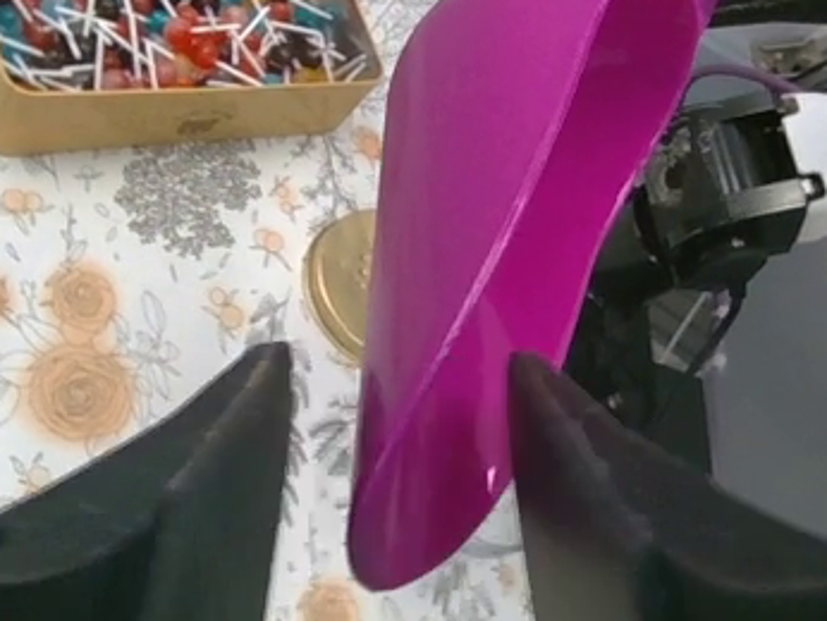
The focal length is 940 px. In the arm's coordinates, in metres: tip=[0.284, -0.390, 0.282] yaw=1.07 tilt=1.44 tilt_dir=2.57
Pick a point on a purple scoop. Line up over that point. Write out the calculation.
Purple scoop: pixel (543, 77)
Going straight down, the gripper lands at: (49, 618)
Offset right in the picture ≈ 0.002 m
Offset up in the picture ≈ 0.031 m
Picture right, in the arm's axes = (cos(yaw), sin(yaw)) = (cos(1.07), sin(1.07)) = (0.480, 0.877)
Picture up, in the arm's axes = (-sin(yaw), cos(yaw)) = (-0.877, 0.480)
Move = offset right × picture right + offset up × picture up = 0.002 × (0.480, 0.877) + 0.031 × (-0.877, 0.480) = (-0.026, 0.017) m
New position = tip + move = (0.284, -0.390) + (-0.026, 0.017) = (0.258, -0.373) m
Length of the move = √((-0.026)² + 0.017²) = 0.031 m
Already lined up (within 0.02 m)? 0.031 ≥ 0.02, so no
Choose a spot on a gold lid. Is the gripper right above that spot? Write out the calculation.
Gold lid: pixel (340, 247)
Going straight down, the gripper lands at: (49, 618)
Offset right in the picture ≈ 0.103 m
Offset up in the picture ≈ 0.183 m
Picture right, in the arm's axes = (cos(yaw), sin(yaw)) = (cos(1.07), sin(1.07)) = (0.480, 0.877)
Picture up, in the arm's axes = (-sin(yaw), cos(yaw)) = (-0.877, 0.480)
Move = offset right × picture right + offset up × picture up = 0.103 × (0.480, 0.877) + 0.183 × (-0.877, 0.480) = (-0.111, 0.178) m
New position = tip + move = (0.284, -0.390) + (-0.111, 0.178) = (0.173, -0.212) m
Length of the move = √((-0.111)² + 0.178²) = 0.210 m
Lined up (within 0.02 m)? 0.210 ≥ 0.02, so no
